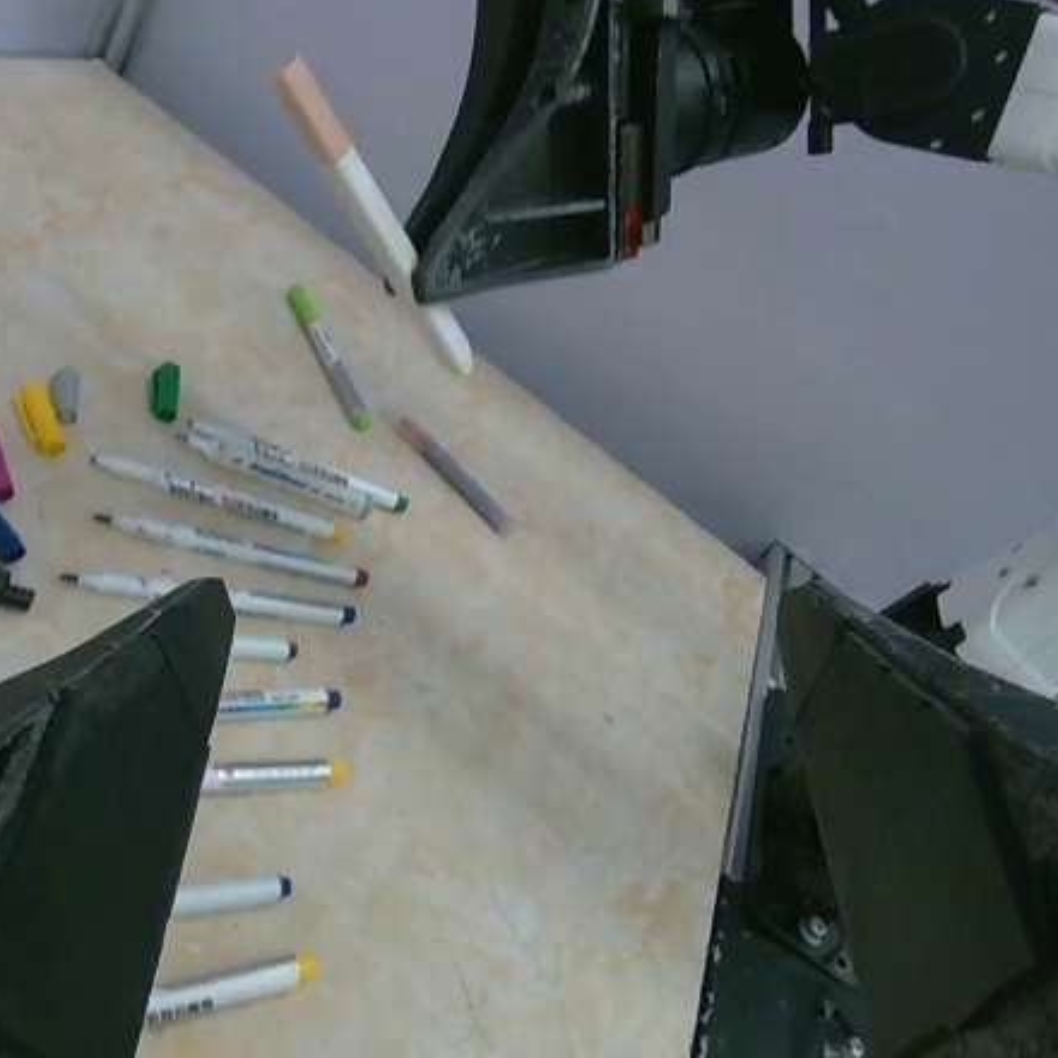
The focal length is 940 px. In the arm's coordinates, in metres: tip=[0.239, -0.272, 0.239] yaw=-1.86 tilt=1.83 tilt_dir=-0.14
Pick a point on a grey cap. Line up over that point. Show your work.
Grey cap: pixel (63, 385)
Going straight down, the gripper lands: below the image
Error right in the image ≈ -0.138 m
Error up in the image ≈ 0.297 m
Image right, in the arm's axes = (cos(yaw), sin(yaw)) = (cos(-1.86), sin(-1.86)) = (-0.285, -0.958)
Image up, in the arm's axes = (-sin(yaw), cos(yaw)) = (0.958, -0.285)
Move = error right × image right + error up × image up = -0.138 × (-0.285, -0.958) + 0.297 × (0.958, -0.285) = (0.324, 0.048) m
New position = tip + move = (0.239, -0.272) + (0.324, 0.048) = (0.563, -0.224) m
Length of the move = √(0.324² + 0.048²) = 0.328 m
Lined up before the move (within 0.02 m)? 0.328 ≥ 0.02, so no
